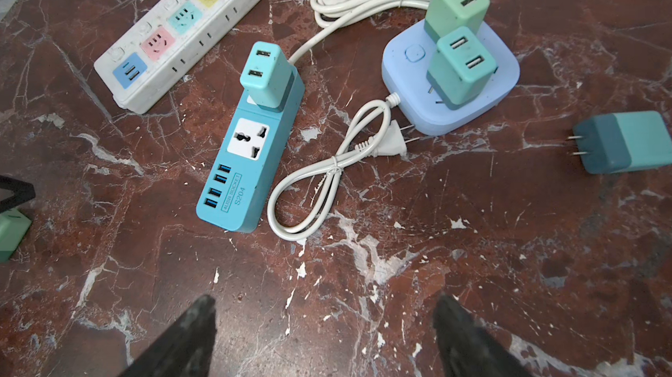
Starting above the white power strip near <185, 24>, does the gripper need to move left in the image to reach the round blue socket hub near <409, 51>? No
To approach the round blue socket hub from the side away from the teal plug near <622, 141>, do I come in from the right or left, in the camera view? Left
By the rule that equal-sized things look smaller with distance, which of two equal-sized objects at these positions would seem smallest, the teal plug or the white power strip near <185, 24>? The white power strip
If a laser pointer held at the white power strip near <185, 24> put its dot on the teal plug, in which direction across the image was it shining, right or left? Right
Suppose a cable pulls the teal plug and the white power strip near <185, 24> toward the lens at the same speed. Does the teal plug arrive first? Yes
